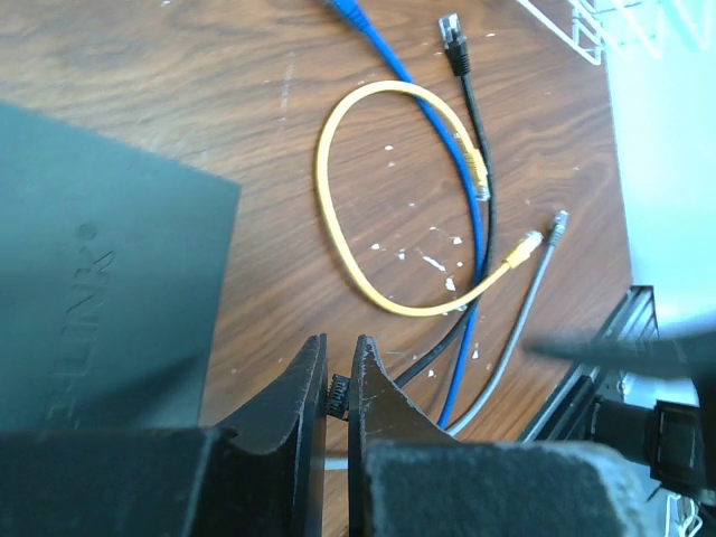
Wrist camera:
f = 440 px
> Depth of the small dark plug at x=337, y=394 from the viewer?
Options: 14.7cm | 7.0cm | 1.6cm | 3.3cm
14.7cm
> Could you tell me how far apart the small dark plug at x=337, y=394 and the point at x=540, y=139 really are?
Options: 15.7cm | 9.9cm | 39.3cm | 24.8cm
39.3cm
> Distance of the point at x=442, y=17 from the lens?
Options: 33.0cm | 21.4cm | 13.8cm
33.0cm
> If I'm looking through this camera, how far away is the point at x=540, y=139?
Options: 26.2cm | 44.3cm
44.3cm
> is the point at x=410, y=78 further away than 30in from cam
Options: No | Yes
No
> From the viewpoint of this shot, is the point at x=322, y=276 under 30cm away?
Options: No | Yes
Yes
